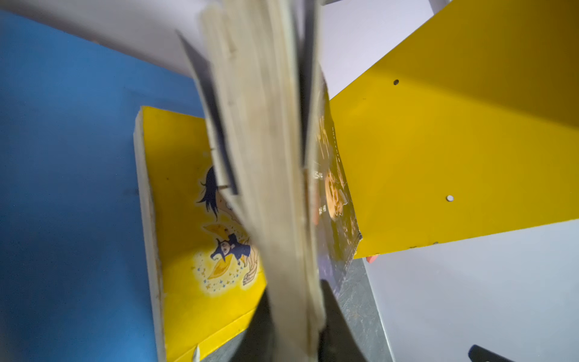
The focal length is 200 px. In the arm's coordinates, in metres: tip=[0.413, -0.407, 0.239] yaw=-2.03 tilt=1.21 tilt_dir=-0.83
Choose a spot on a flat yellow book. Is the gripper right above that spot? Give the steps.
Flat yellow book: at (200, 219)
Spot straight below the gripper: (224, 304)
Offset right in the image ≈ -0.029 m
Offset up in the image ≈ 0.045 m
Image right, in the arm's axes = (cos(yaw), sin(yaw)) = (cos(-2.03), sin(-2.03)) = (-0.443, -0.896)
Image up, in the arm's axes = (-sin(yaw), cos(yaw)) = (0.896, -0.443)
Move = offset right * image right + offset up * image up = -0.029 * (-0.443, -0.896) + 0.045 * (0.896, -0.443) = (0.053, 0.006) m
Target = tip + move = (0.413, -0.407) + (0.053, 0.006) = (0.466, -0.401) m
Length of the move = sqrt(0.053^2 + 0.006^2) = 0.053 m
Lined up (within 0.02 m)? 0.053 >= 0.02, so no
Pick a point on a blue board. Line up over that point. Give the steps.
Blue board: at (62, 157)
Spot straight below the gripper: (224, 304)
Offset right in the image ≈ -0.105 m
Offset up in the image ≈ 0.063 m
Image right, in the arm's axes = (cos(yaw), sin(yaw)) = (cos(-2.03), sin(-2.03)) = (-0.443, -0.896)
Image up, in the arm's axes = (-sin(yaw), cos(yaw)) = (0.896, -0.443)
Move = offset right * image right + offset up * image up = -0.105 * (-0.443, -0.896) + 0.063 * (0.896, -0.443) = (0.103, 0.066) m
Target = tip + move = (0.413, -0.407) + (0.103, 0.066) = (0.516, -0.341) m
Length of the move = sqrt(0.103^2 + 0.066^2) = 0.122 m
Already lined up (within 0.02 m)? 0.122 >= 0.02, so no
